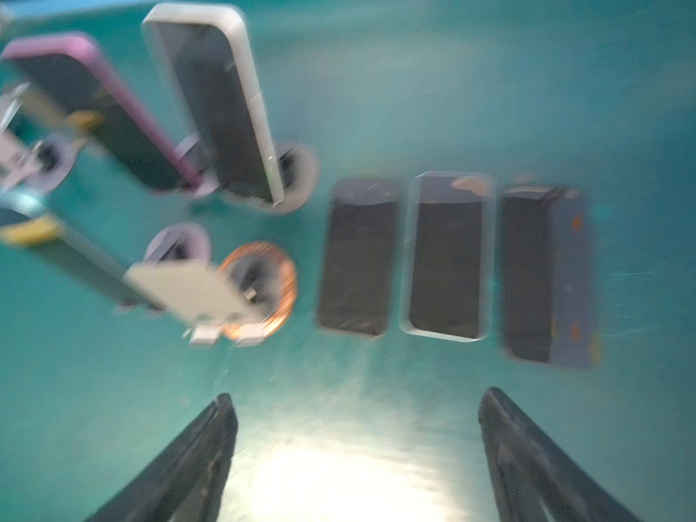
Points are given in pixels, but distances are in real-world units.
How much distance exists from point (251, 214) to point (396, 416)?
0.792ft

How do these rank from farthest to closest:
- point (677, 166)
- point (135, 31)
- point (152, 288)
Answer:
point (135, 31) > point (677, 166) > point (152, 288)

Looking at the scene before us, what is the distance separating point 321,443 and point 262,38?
457 millimetres

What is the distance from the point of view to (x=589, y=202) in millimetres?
264

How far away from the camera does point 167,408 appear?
30.5cm

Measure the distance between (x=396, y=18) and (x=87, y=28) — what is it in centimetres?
50.1

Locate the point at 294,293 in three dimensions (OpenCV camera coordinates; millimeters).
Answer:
(-54, 29, 301)

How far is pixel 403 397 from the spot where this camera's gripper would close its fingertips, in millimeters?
187

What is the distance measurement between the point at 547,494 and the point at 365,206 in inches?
10.05

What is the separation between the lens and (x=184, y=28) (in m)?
0.184

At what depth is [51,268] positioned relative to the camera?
369 mm

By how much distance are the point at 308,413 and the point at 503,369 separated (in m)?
0.176

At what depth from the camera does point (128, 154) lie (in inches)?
10.87

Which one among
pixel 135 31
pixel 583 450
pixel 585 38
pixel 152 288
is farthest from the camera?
pixel 135 31

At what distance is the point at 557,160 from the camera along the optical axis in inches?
10.89

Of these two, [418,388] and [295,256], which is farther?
[295,256]

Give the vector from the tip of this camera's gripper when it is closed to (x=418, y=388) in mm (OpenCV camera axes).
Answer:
(62, 60, 166)

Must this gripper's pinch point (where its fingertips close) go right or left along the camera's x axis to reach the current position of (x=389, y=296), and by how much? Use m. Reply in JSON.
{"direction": "right", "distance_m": 0.039}

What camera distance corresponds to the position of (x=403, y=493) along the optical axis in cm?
25.2

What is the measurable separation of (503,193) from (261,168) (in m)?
0.231

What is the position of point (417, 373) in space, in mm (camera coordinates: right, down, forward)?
(62, 93, 266)

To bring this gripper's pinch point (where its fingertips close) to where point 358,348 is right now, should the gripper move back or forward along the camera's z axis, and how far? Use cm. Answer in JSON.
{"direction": "forward", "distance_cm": 18.3}

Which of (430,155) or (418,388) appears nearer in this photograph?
(418,388)

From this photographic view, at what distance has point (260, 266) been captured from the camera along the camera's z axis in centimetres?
30.3

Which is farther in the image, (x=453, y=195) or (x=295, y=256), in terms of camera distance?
(x=295, y=256)

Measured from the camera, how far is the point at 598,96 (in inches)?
11.02

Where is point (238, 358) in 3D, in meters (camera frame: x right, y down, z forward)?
(-0.109, 0.090, 0.301)
